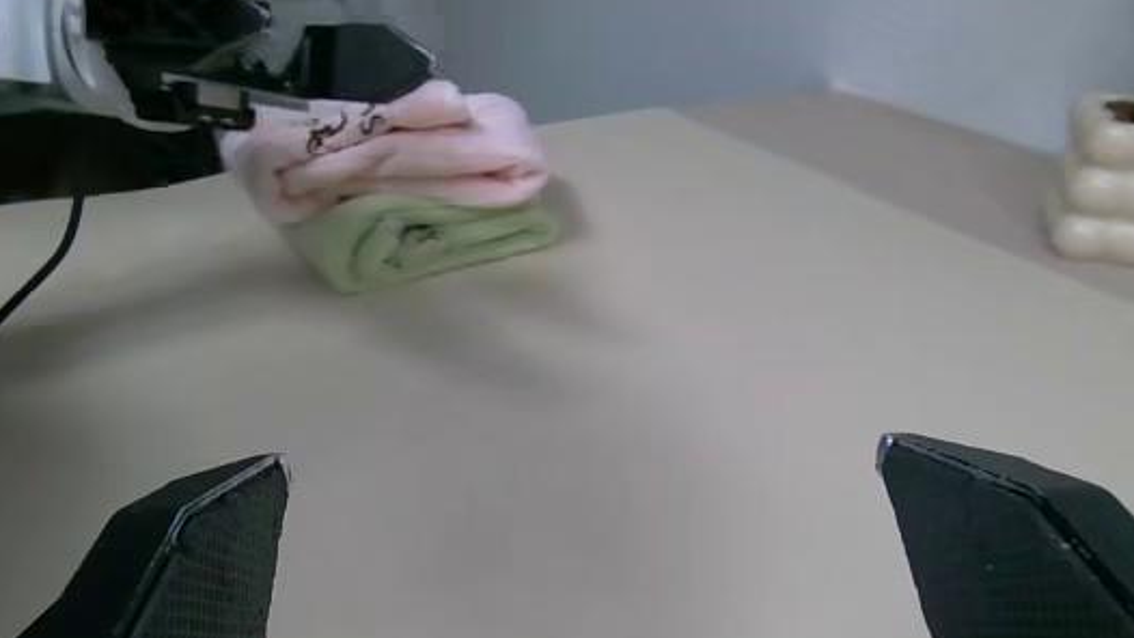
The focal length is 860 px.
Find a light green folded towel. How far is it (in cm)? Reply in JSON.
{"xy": [432, 238], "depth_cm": 49.7}
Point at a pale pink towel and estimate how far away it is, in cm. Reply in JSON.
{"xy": [399, 134], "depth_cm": 48.1}
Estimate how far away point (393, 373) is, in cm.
41.7
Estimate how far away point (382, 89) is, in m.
0.353
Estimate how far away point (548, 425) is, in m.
0.370
